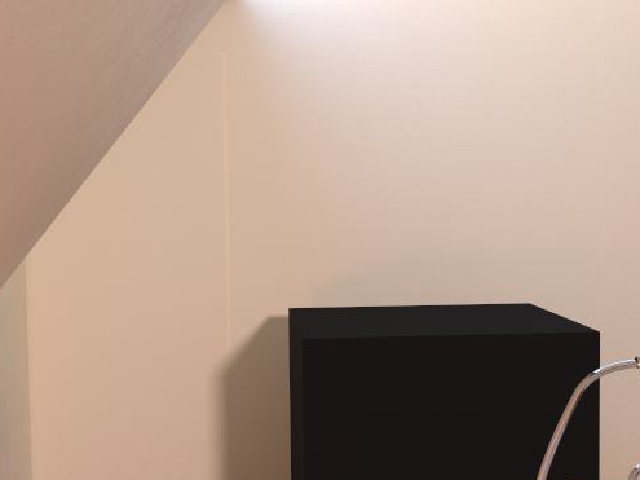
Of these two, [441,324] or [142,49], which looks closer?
[142,49]

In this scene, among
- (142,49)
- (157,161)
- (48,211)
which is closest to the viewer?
(142,49)

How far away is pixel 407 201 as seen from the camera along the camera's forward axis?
4.37 metres

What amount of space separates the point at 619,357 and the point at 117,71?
11.4 ft

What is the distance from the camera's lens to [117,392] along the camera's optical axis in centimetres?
434

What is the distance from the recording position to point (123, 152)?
4281mm

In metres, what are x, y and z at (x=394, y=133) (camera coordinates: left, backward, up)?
(-0.29, -4.36, 0.40)

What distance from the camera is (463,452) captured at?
3.32 meters

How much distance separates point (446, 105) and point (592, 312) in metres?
0.99

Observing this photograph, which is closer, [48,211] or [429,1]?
[48,211]

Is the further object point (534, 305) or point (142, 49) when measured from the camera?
point (534, 305)

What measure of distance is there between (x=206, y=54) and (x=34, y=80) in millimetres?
3329

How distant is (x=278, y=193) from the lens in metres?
4.33

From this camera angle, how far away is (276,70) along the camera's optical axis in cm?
431

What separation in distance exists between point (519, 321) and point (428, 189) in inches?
36.9

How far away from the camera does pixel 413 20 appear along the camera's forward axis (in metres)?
4.35

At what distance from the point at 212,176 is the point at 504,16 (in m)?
1.27

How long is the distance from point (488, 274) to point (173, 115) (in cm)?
134

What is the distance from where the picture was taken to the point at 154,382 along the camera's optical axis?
4.35 meters

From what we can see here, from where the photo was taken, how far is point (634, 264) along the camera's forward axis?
445cm

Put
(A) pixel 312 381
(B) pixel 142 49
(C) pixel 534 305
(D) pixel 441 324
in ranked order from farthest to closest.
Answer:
1. (C) pixel 534 305
2. (D) pixel 441 324
3. (A) pixel 312 381
4. (B) pixel 142 49

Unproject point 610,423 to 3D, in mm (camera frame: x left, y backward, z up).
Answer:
(-1152, -4497, -727)

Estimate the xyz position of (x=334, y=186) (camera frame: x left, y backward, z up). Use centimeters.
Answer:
(-5, -435, 20)
